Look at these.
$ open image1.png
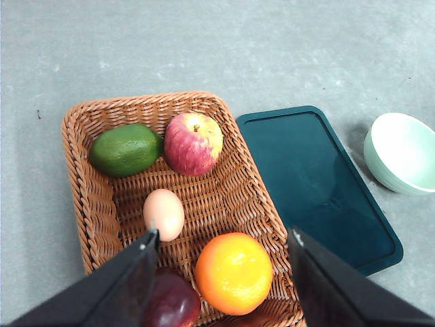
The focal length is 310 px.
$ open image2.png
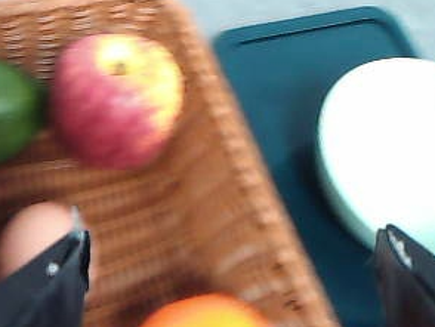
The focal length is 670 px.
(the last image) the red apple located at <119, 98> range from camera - 14 inches.
